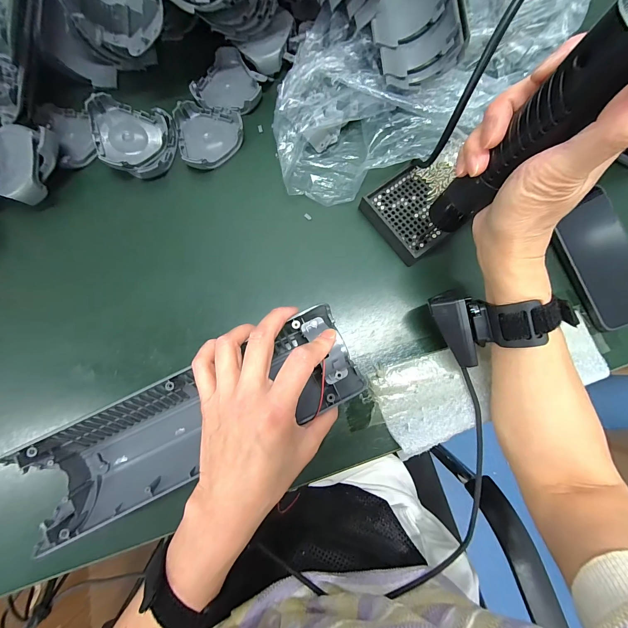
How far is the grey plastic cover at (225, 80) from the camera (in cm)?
36.0
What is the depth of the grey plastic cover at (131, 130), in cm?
34.1
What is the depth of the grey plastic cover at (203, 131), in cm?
35.0
